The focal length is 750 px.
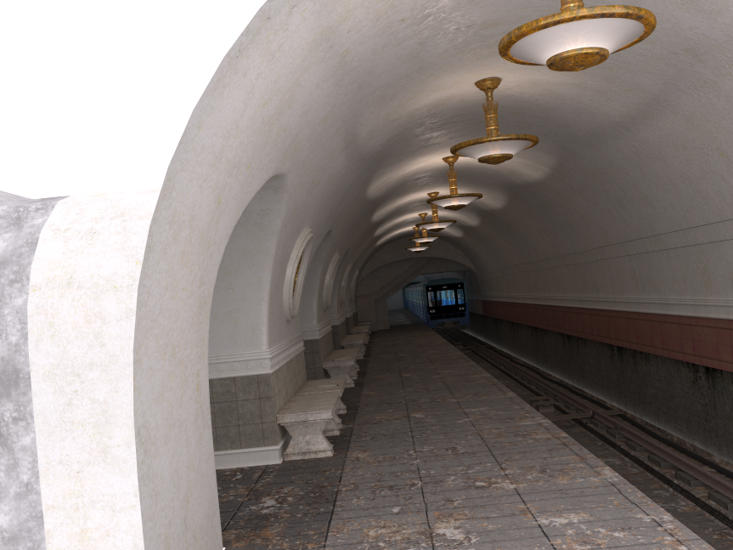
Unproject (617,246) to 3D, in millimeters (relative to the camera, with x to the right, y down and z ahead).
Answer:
(4373, -487, 13027)

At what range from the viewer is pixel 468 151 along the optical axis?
8475mm

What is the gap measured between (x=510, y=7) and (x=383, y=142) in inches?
148

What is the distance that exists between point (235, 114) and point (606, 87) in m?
5.30

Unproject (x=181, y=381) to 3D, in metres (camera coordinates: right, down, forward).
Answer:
(-1.14, 0.66, 4.67)

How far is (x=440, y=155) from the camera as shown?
13.1 m

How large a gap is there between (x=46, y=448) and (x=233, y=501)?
1.84 m

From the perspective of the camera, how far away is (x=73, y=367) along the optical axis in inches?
215

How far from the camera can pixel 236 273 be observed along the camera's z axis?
8.02 meters

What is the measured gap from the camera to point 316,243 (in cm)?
1149

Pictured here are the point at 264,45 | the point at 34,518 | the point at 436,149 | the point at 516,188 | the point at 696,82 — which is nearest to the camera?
the point at 264,45

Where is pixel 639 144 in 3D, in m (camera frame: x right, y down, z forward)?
(3.44, -1.64, 9.47)

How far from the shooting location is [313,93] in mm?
5797

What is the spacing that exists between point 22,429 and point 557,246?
13568mm

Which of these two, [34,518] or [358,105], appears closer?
[34,518]

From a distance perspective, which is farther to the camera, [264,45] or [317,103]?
[317,103]

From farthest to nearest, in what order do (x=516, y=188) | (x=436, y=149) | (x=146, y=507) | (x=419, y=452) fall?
1. (x=516, y=188)
2. (x=436, y=149)
3. (x=419, y=452)
4. (x=146, y=507)

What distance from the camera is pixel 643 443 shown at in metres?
11.2

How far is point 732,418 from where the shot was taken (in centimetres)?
974

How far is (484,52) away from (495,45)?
186 mm

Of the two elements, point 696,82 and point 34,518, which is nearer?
point 34,518

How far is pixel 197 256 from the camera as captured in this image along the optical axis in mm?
4841

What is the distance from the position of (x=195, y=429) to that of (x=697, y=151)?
6.44m
